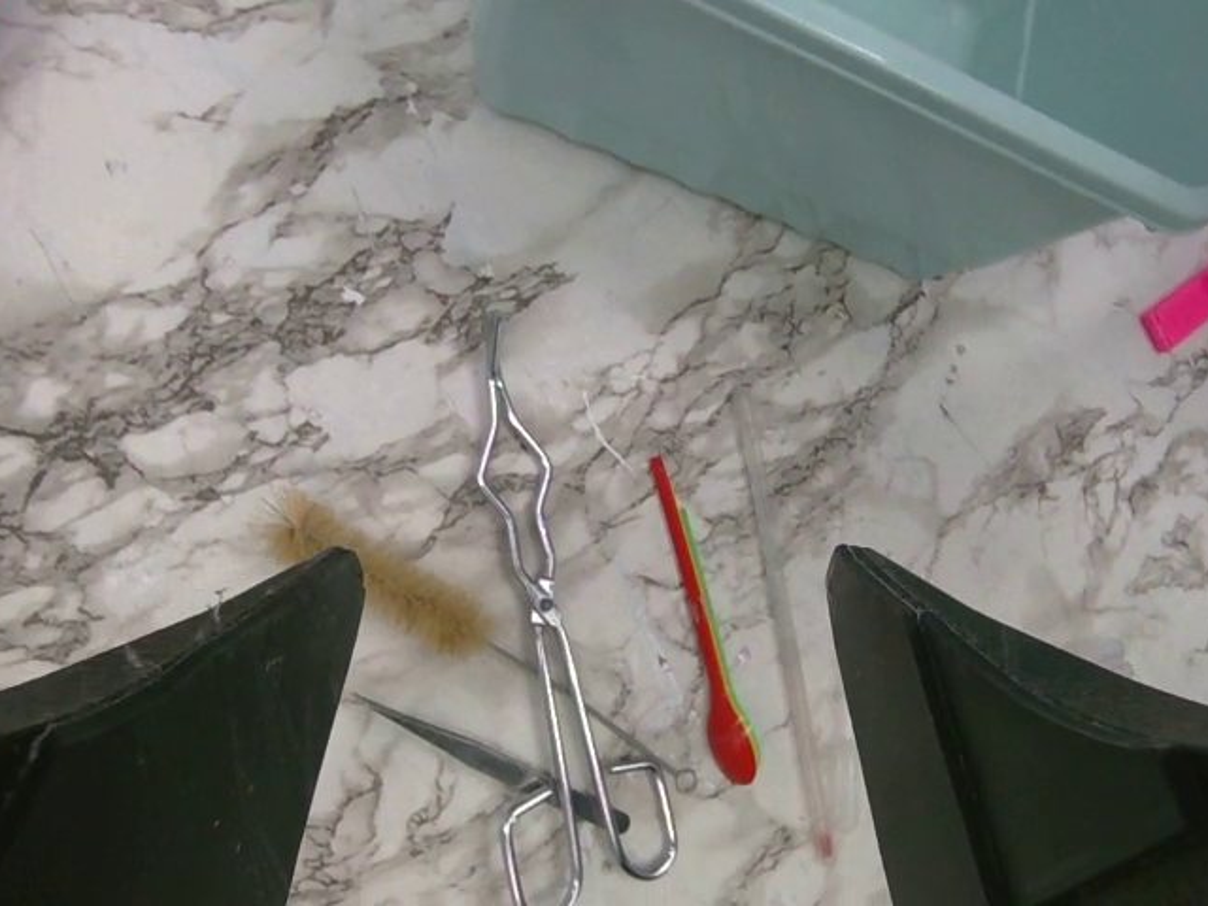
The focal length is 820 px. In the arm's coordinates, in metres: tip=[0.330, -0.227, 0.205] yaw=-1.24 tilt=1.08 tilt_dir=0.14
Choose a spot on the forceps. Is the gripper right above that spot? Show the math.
Forceps: at (536, 584)
Spot straight below the gripper: (459, 589)
Offset right in the picture ~ 0.032 m
Offset up in the picture ~ 0.003 m
Picture right, in the arm's axes = (cos(yaw), sin(yaw)) = (cos(-1.24), sin(-1.24)) = (0.325, -0.946)
Picture up, in the arm's axes = (-sin(yaw), cos(yaw)) = (0.946, 0.325)
Move = offset right * picture right + offset up * picture up = 0.032 * (0.325, -0.946) + 0.003 * (0.946, 0.325) = (0.013, -0.029) m
New position = tip + move = (0.330, -0.227) + (0.013, -0.029) = (0.343, -0.256) m
Length of the move = sqrt(0.013**2 + (-0.029)**2) = 0.032 m
Lined up (within 0.02 m)? 0.032 >= 0.02, so no
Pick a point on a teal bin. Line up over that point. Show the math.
Teal bin: at (888, 168)
Spot straight below the gripper: (459, 589)
Offset right in the picture ~ 0.138 m
Offset up in the picture ~ 0.153 m
Picture right, in the arm's axes = (cos(yaw), sin(yaw)) = (cos(-1.24), sin(-1.24)) = (0.325, -0.946)
Picture up, in the arm's axes = (-sin(yaw), cos(yaw)) = (0.946, 0.325)
Move = offset right * picture right + offset up * picture up = 0.138 * (0.325, -0.946) + 0.153 * (0.946, 0.325) = (0.190, -0.081) m
New position = tip + move = (0.330, -0.227) + (0.190, -0.081) = (0.520, -0.308) m
Length of the move = sqrt(0.190**2 + (-0.081)**2) = 0.207 m
Lined up to begin with (within 0.02 m)? 0.207 >= 0.02, so no
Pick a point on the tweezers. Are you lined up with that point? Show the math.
Tweezers: at (453, 748)
Spot straight below the gripper: (459, 589)
Offset right in the picture ~ 0.001 m
Offset up in the picture ~ -0.059 m
Picture right, in the arm's axes = (cos(yaw), sin(yaw)) = (cos(-1.24), sin(-1.24)) = (0.325, -0.946)
Picture up, in the arm's axes = (-sin(yaw), cos(yaw)) = (0.946, 0.325)
Move = offset right * picture right + offset up * picture up = 0.001 * (0.325, -0.946) + (-0.059) * (0.946, 0.325) = (-0.055, -0.020) m
New position = tip + move = (0.330, -0.227) + (-0.055, -0.020) = (0.275, -0.247) m
Length of the move = sqrt((-0.055)**2 + (-0.020)**2) = 0.059 m
Lined up (within 0.02 m)? 0.059 >= 0.02, so no
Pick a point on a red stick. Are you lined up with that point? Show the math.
Red stick: at (703, 623)
Spot straight below the gripper: (459, 589)
Offset right in the picture ~ 0.105 m
Offset up in the picture ~ -0.014 m
Picture right, in the arm's axes = (cos(yaw), sin(yaw)) = (cos(-1.24), sin(-1.24)) = (0.325, -0.946)
Picture up, in the arm's axes = (-sin(yaw), cos(yaw)) = (0.946, 0.325)
Move = offset right * picture right + offset up * picture up = 0.105 * (0.325, -0.946) + (-0.014) * (0.946, 0.325) = (0.021, -0.104) m
New position = tip + move = (0.330, -0.227) + (0.021, -0.104) = (0.351, -0.331) m
Length of the move = sqrt(0.021**2 + (-0.104)**2) = 0.106 m
Lined up (within 0.02 m)? 0.106 >= 0.02, so no
